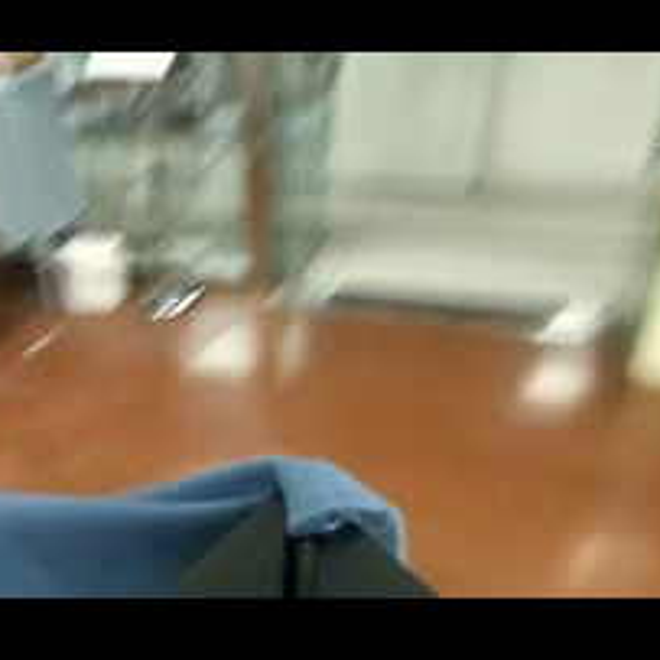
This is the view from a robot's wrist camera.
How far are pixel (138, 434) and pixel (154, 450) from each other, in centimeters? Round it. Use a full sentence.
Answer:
The direct distance between pixel (138, 434) and pixel (154, 450) works out to 6 centimeters.
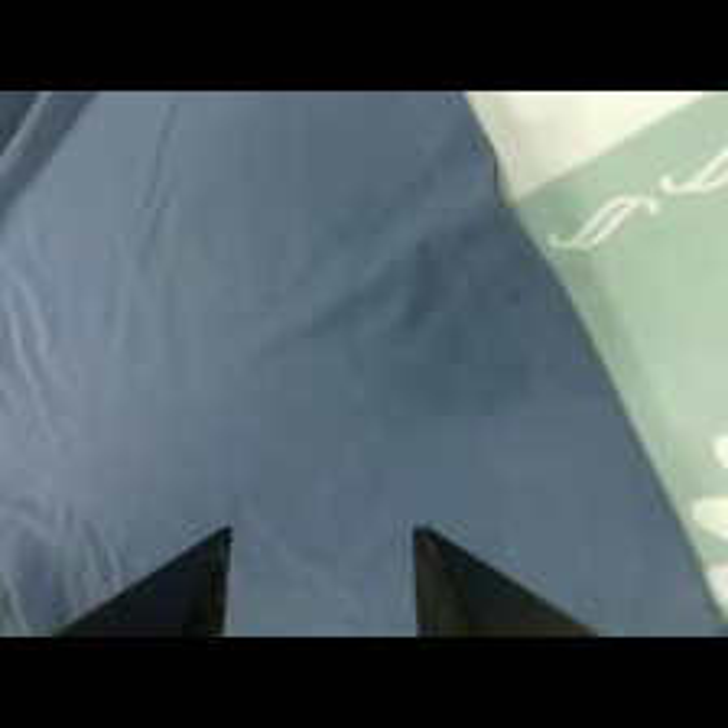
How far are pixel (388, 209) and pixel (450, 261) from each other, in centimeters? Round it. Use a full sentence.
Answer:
The direct distance between pixel (388, 209) and pixel (450, 261) works out to 3 centimeters.
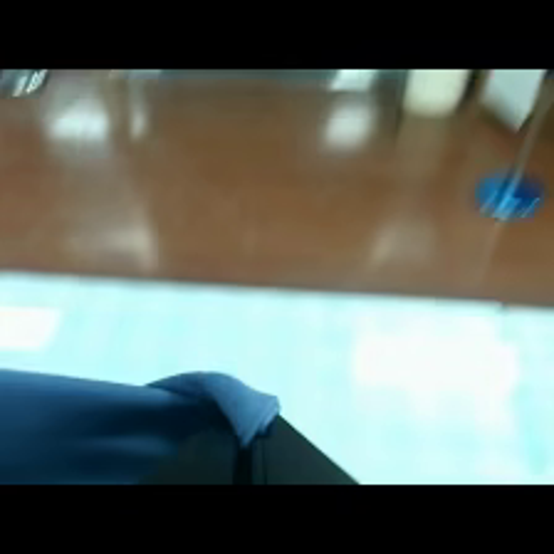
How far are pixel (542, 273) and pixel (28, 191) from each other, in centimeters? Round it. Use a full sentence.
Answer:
The direct distance between pixel (542, 273) and pixel (28, 191) works out to 89 centimeters.
